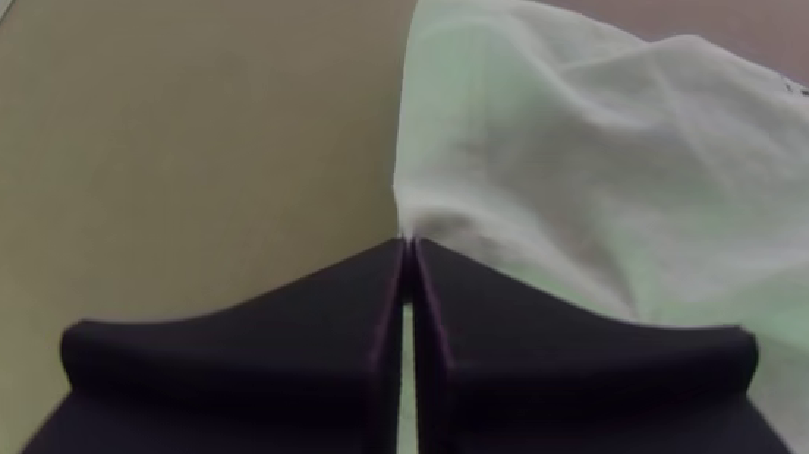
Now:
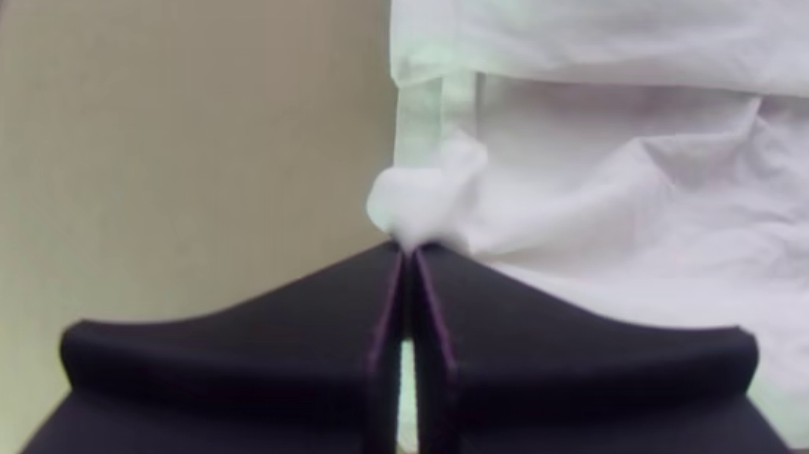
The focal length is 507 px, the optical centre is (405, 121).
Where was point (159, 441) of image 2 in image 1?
on the gripper
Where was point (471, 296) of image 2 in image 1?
on the gripper
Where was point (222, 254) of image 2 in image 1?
out of view
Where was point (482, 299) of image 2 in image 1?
on the gripper
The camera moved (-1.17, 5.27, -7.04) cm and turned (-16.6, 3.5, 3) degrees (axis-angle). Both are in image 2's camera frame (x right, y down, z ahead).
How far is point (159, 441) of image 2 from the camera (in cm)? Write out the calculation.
In image 1: it moves with the camera, so can't triangulate
Depth ≈ 3.4 cm
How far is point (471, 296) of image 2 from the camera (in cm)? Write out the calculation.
In image 1: it moves with the camera, so can't triangulate
Depth ≈ 6.8 cm
